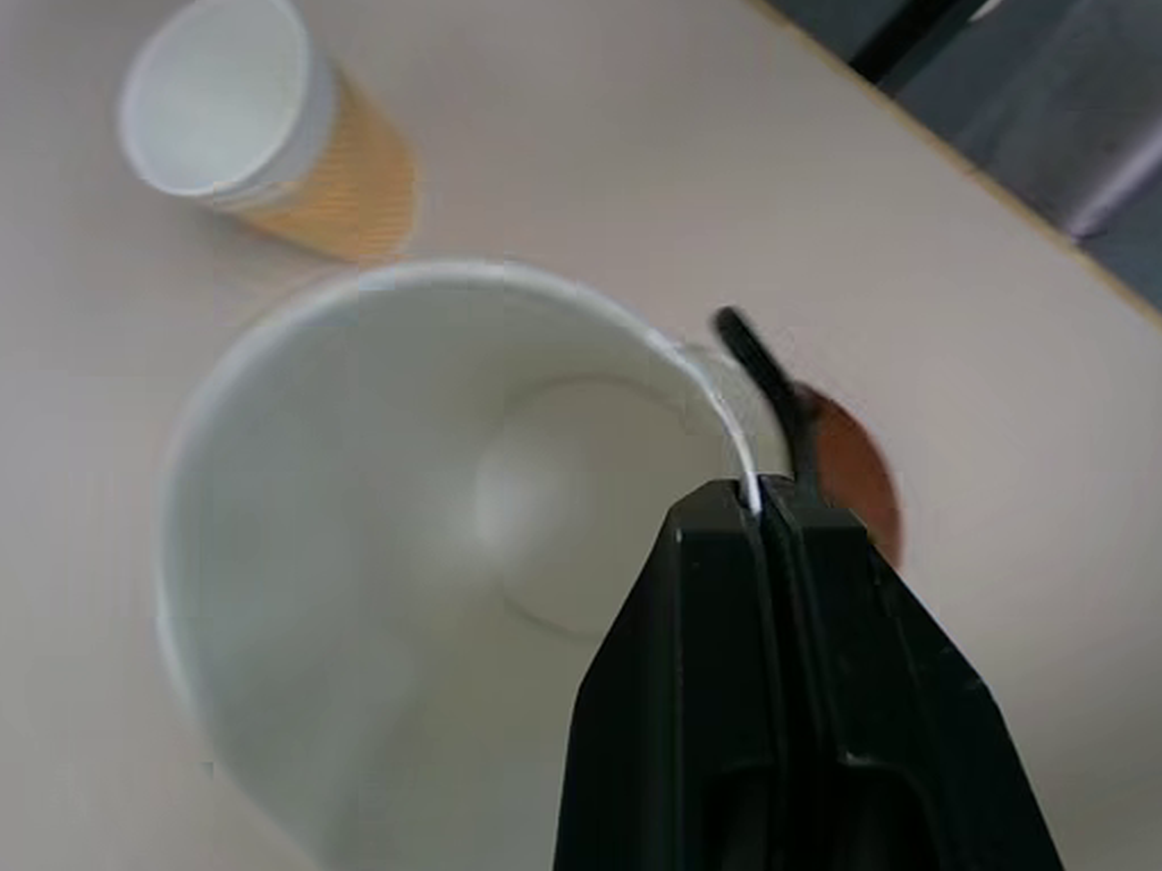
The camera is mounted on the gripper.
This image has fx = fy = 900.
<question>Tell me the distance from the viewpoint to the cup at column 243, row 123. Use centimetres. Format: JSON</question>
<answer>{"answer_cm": 27.6}</answer>
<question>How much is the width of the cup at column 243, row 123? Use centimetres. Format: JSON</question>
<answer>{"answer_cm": 5.9}</answer>
